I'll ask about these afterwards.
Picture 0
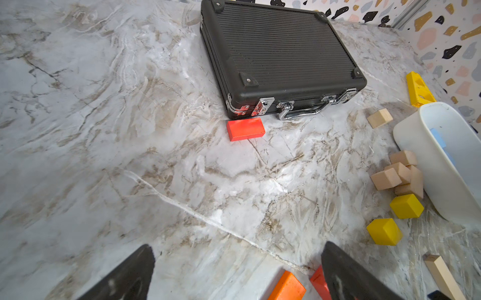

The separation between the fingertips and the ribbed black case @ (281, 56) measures 30.2 cm.
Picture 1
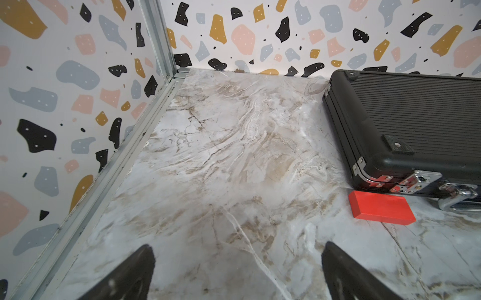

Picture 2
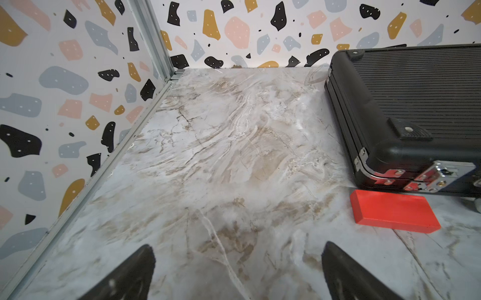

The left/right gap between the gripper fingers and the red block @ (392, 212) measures 14.2 cm right.
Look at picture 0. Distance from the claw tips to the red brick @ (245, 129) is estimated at 20.6 cm.
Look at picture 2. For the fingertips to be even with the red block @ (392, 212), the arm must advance 5.4 cm.
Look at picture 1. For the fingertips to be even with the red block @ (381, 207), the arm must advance 8.9 cm.
